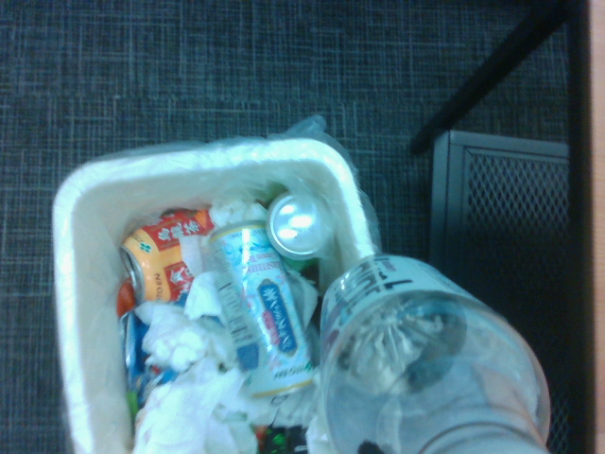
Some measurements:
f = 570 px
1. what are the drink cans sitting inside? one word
bin
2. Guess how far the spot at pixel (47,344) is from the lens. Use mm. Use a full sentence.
The image puts the spot at pixel (47,344) at a depth of 780 millimetres.
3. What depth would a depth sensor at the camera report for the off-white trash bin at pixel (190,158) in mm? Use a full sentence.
Along the camera's viewing axis, the off-white trash bin at pixel (190,158) is 608 millimetres out.
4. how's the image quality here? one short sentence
It's soft and a bit grainy, with dim lighting and a bluish cast.
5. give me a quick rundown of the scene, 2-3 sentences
Looking down into a lined, off-white trash bin holding drink cans and crumpled white paper or tissues. A clear plastic bottle with a white label is in the foreground at the lower right. The floor is dark woven-looking carpet, with a dark mesh-sided object off to the right.
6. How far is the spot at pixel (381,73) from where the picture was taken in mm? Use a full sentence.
In camera coordinates, the spot at pixel (381,73) has a depth of 865 millimetres.
